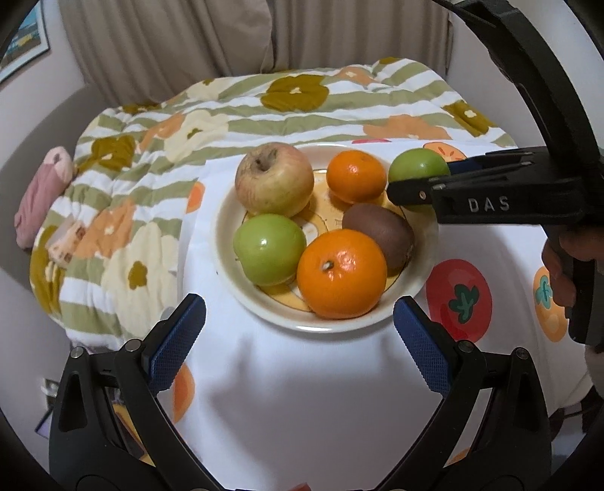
Of the point at 381,184 and the point at 179,68, the one farther from the camera is the point at 179,68.
The point at 467,143 and the point at 381,184 are 252 millimetres apart.
From where the picture was taken, the point at 398,309 is about 103 millimetres away.
The camera is separated from the point at 342,281 by 132 millimetres.
Given the point at 266,90 and the point at 248,174, the farther one from the lens is the point at 266,90.
